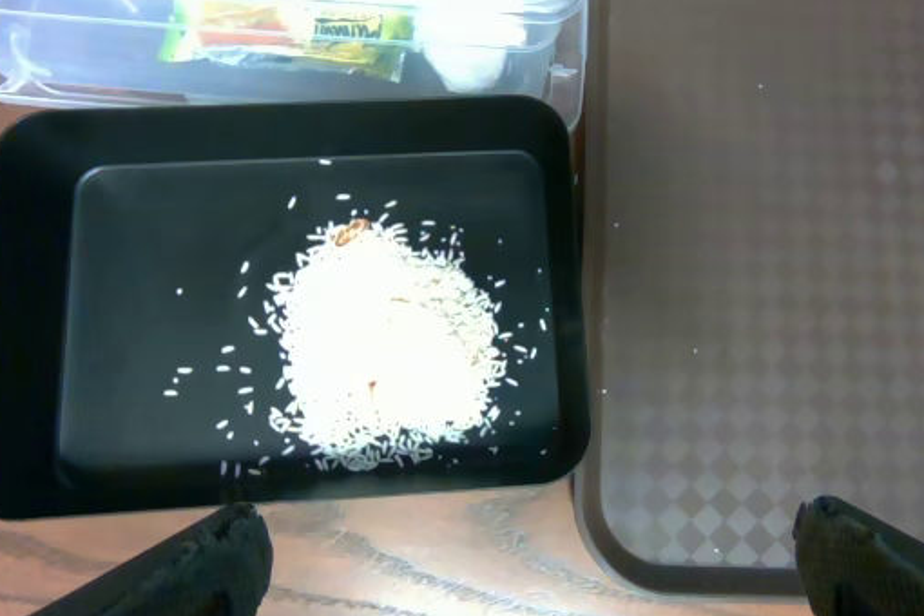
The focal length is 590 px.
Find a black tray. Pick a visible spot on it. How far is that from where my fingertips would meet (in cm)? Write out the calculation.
Where the fingertips would meet: pixel (522, 532), depth: about 9.5 cm
Black tray: pixel (26, 323), depth: about 27.6 cm
Forward = object depth - fingertip depth = 27.6 - 9.5 = 18.1 cm
Right of the fingertips: about -23.8 cm
Down from the fingertips: about -3.4 cm
Distance = sqrt(forward^2 + right^2 + down^2) = sqrt(18.1^2 + (-23.8)^2 + (-3.4)^2) = 30.1 cm
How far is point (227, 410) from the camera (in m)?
0.293
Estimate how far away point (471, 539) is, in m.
0.293
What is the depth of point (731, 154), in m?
0.333
